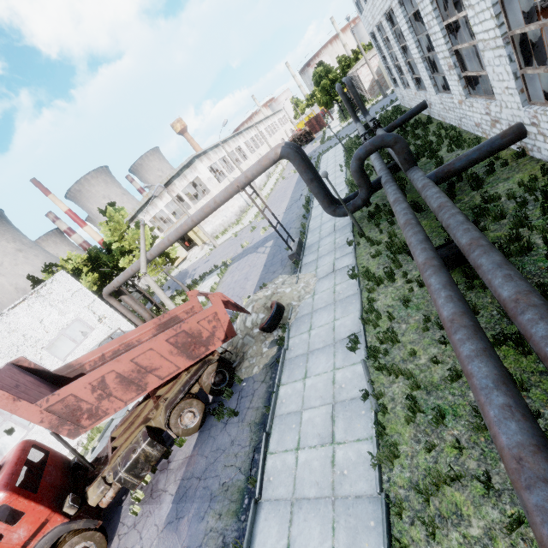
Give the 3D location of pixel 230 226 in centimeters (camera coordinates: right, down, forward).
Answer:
(-629, -691, 3984)

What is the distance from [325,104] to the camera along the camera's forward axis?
43.0 m

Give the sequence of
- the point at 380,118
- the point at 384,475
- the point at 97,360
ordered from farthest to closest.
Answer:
the point at 380,118
the point at 97,360
the point at 384,475

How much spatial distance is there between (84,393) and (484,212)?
13.3m

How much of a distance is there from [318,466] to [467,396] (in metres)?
3.45

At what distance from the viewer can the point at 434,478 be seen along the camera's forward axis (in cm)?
464

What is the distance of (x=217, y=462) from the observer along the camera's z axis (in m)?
8.09

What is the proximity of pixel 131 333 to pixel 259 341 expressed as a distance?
519 centimetres

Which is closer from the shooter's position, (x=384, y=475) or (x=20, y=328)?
(x=384, y=475)

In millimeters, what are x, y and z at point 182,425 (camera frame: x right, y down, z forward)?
(-3146, 5244, 9453)

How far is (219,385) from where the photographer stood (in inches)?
404

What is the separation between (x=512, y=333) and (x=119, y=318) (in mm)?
21528

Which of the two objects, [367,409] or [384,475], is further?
[367,409]

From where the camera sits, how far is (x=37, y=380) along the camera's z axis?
930 cm

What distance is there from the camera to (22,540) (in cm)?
712

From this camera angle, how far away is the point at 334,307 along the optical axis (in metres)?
10.0

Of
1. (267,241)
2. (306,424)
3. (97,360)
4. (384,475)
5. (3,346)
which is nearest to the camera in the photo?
(384,475)

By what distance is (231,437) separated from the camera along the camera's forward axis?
8492 mm

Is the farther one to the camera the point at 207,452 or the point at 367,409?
the point at 207,452

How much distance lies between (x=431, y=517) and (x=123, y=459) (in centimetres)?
861

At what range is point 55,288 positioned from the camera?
57.1ft

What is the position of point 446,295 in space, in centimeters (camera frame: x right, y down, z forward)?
(360, 46, 571)

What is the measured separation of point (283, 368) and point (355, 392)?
9.80 ft
